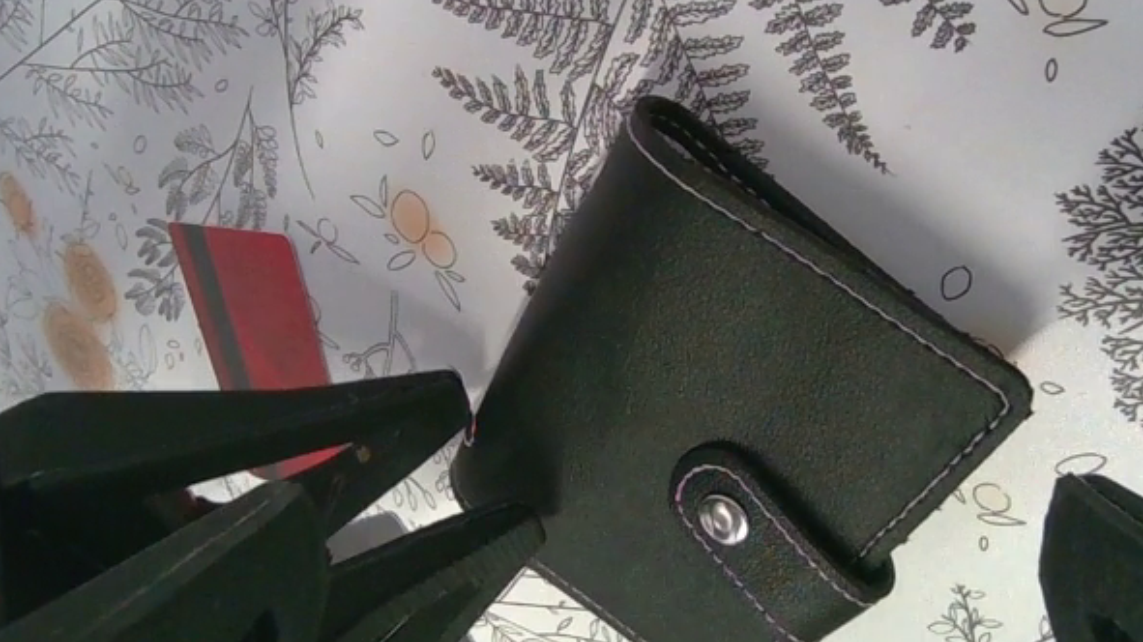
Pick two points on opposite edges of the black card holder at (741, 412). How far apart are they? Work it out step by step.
Actual size: about 7.7 cm
Edge pixels: (540, 284), (888, 558)
Size in pixels = sqrt((888 - 540)^2 + (558 - 284)^2) = 443 px
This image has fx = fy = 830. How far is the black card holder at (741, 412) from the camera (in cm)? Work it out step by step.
Distance = focal length * actual size / size in pixels = 830 * 7.7 / 443 = 14.4 cm
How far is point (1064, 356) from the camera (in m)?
0.13
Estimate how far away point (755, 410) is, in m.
0.14
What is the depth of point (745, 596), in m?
0.15
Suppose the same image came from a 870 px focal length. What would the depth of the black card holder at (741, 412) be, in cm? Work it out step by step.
Distance = focal length * actual size / size in pixels = 870 * 7.7 / 443 = 15.1 cm
